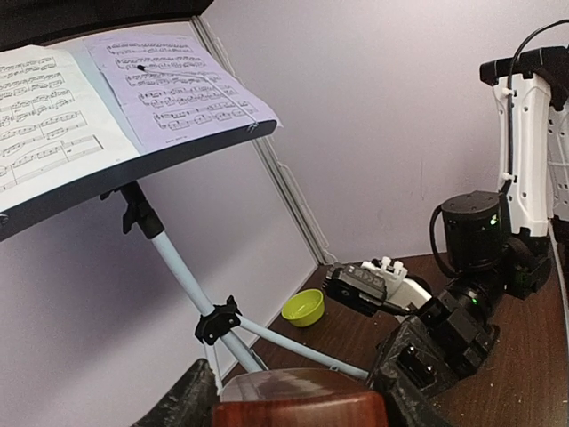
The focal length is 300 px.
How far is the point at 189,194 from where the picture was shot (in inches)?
29.15

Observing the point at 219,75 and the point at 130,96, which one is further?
the point at 219,75

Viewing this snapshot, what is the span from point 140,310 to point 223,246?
283mm

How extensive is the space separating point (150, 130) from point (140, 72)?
131mm

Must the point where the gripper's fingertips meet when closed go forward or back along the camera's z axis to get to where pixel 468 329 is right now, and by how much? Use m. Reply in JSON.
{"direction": "forward", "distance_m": 0.088}

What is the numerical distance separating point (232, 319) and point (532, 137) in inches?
15.74

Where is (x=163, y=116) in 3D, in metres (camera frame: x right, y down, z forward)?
(-0.147, -0.121, 0.305)

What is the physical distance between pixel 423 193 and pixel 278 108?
1.576 ft

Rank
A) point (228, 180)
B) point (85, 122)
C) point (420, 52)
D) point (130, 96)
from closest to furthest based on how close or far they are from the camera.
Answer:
point (85, 122) < point (130, 96) < point (420, 52) < point (228, 180)

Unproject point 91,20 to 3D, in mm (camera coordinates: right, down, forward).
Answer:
(-1560, -1570, 1588)

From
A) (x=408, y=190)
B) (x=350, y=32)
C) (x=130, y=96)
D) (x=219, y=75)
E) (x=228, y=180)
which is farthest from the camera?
(x=228, y=180)

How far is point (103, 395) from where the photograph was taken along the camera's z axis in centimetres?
47.7

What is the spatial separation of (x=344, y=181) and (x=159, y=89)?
0.618 metres

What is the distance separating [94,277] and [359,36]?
810 millimetres

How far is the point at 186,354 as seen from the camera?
2.097ft

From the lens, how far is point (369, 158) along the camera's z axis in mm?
775

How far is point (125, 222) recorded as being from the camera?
0.284m

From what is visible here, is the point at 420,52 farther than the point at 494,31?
Yes

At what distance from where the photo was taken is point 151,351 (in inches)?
22.91

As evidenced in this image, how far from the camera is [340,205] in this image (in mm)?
909

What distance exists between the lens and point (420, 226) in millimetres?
787

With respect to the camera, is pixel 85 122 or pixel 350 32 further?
pixel 350 32

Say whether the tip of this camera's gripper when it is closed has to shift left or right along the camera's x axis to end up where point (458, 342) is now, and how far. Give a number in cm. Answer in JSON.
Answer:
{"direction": "right", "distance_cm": 11.8}

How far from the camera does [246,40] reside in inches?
30.49

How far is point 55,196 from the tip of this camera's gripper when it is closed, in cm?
20.9

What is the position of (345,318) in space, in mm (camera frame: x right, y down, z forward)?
(125, 226, 675)

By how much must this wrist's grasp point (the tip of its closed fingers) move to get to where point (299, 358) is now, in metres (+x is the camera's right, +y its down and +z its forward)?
(0.014, 0.248, 0.523)
